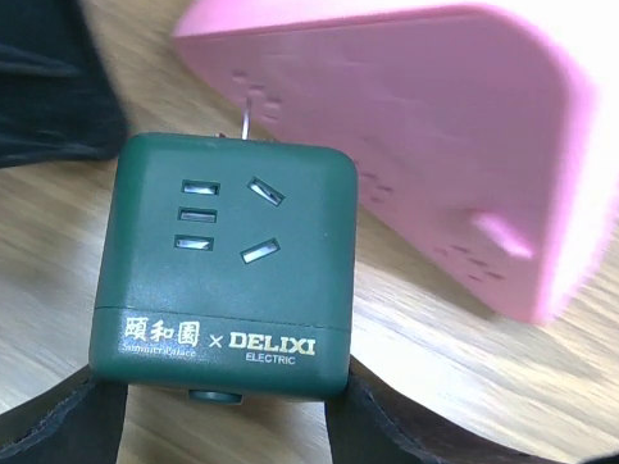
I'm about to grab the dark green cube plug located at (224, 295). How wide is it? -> The dark green cube plug located at (224, 295) is approximately 5.6 cm in width.
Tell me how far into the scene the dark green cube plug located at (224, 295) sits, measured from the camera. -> From the lens, the dark green cube plug located at (224, 295) is about 10.9 cm away.
